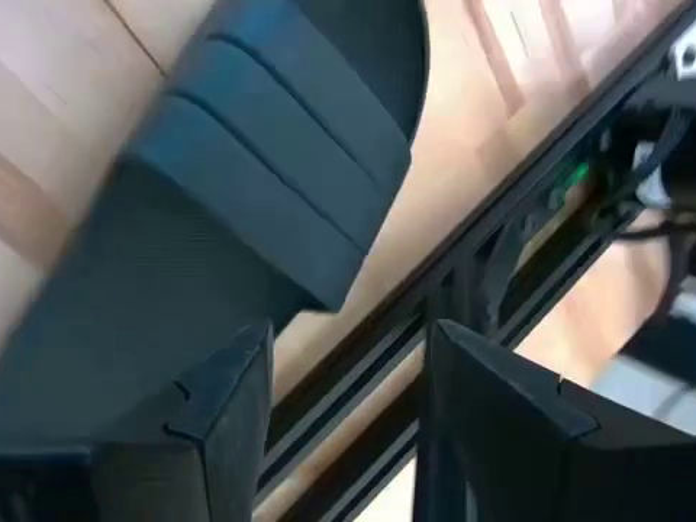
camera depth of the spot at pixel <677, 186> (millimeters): 237
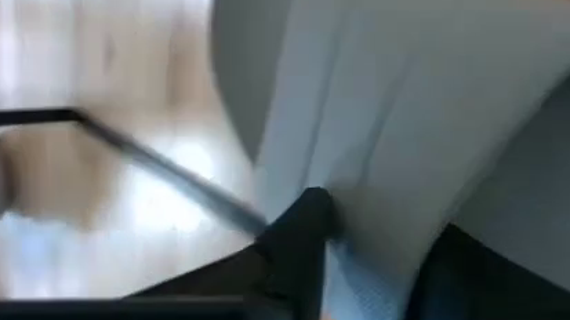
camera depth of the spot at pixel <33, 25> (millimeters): 369
